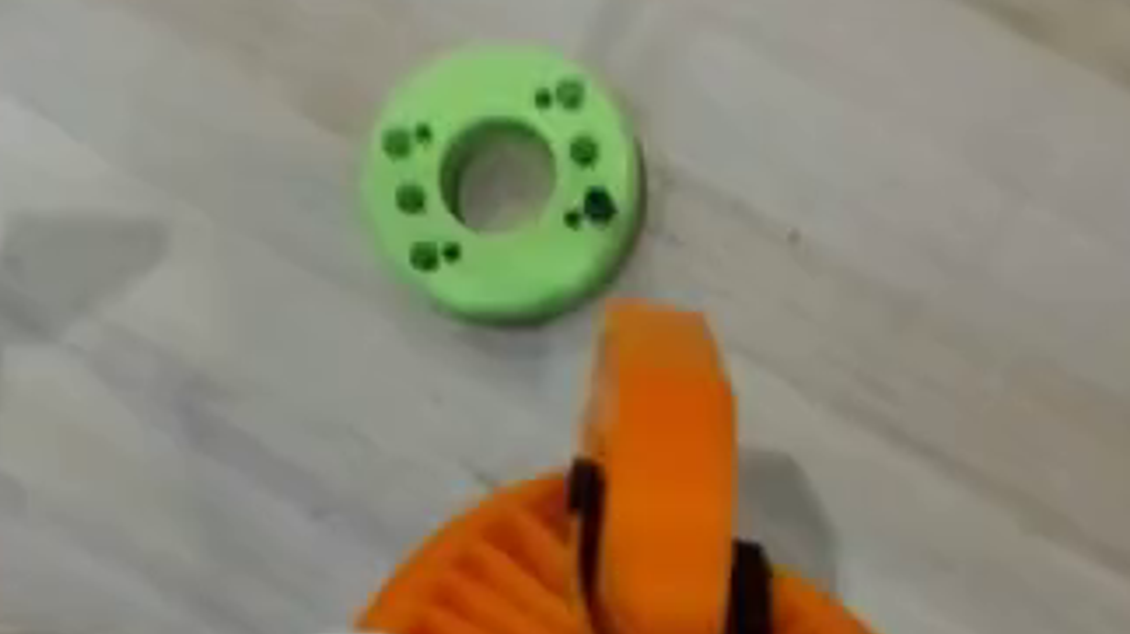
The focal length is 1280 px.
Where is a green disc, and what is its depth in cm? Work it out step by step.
Location: (523, 271)
Edge pixels: (362, 185), (641, 185)
Span in the image = 641 - 362 = 279 px
Real span ~ 8.9 cm
Distance from the camera = focal length * real span / span in the image = 1280 * 8.9 / 279 = 40.8 cm
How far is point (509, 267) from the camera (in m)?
0.40
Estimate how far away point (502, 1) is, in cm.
43.1
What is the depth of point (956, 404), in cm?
40.6
